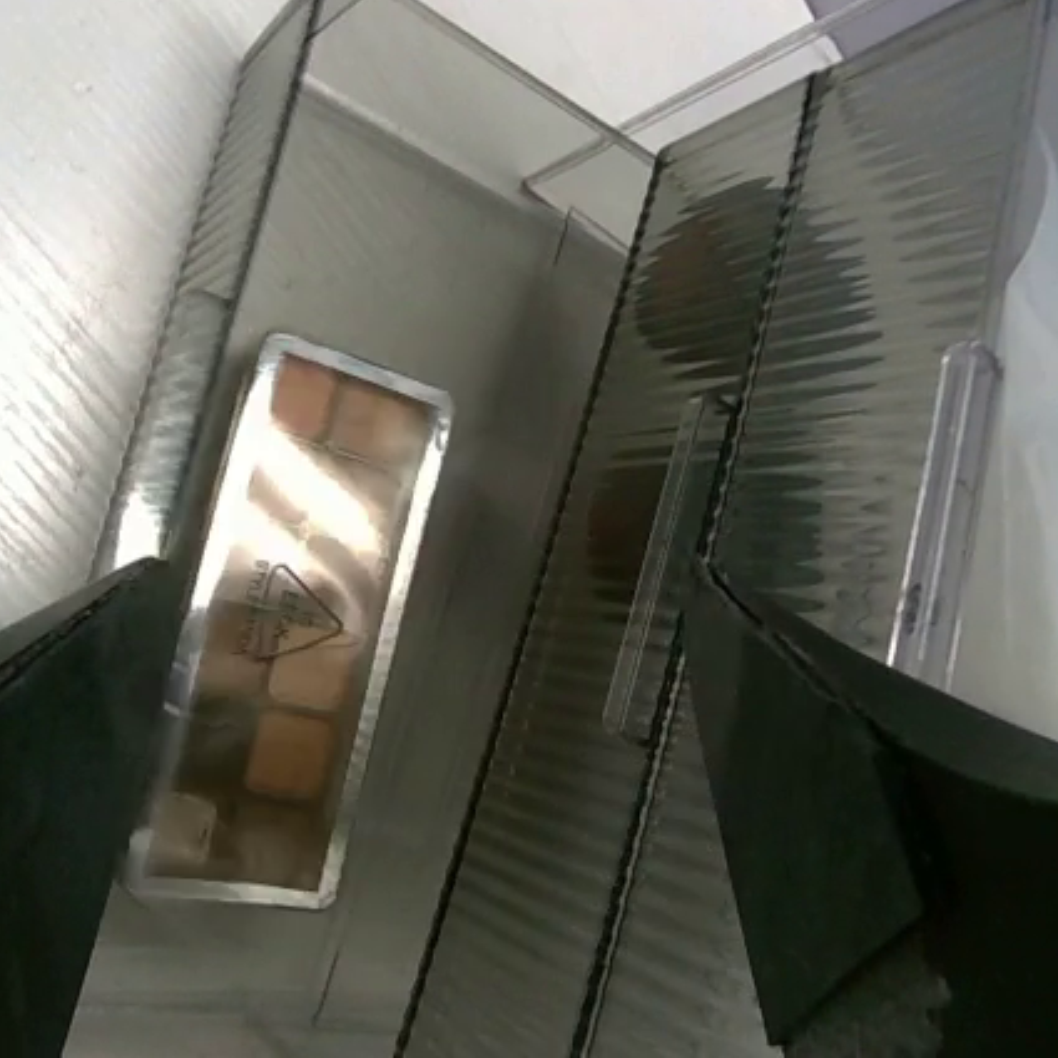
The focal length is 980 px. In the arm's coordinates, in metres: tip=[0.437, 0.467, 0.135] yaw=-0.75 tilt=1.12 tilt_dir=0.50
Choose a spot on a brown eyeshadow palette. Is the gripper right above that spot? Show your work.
Brown eyeshadow palette: pixel (332, 461)
Going straight down, the gripper lands at: (203, 593)
Offset right in the picture ≈ 0.022 m
Offset up in the picture ≈ 0.032 m
Picture right, in the arm's axes = (cos(yaw), sin(yaw)) = (cos(-0.75), sin(-0.75)) = (0.732, -0.682)
Picture up, in the arm's axes = (-sin(yaw), cos(yaw)) = (0.682, 0.732)
Move = offset right × picture right + offset up × picture up = 0.022 × (0.732, -0.682) + 0.032 × (0.682, 0.732) = (0.038, 0.008) m
Goal = tip + move = (0.437, 0.467) + (0.038, 0.008) = (0.475, 0.475) m
Length of the move = √(0.038² + 0.008²) = 0.039 m
Lined up (within 0.02 m)? 0.039 ≥ 0.02, so no
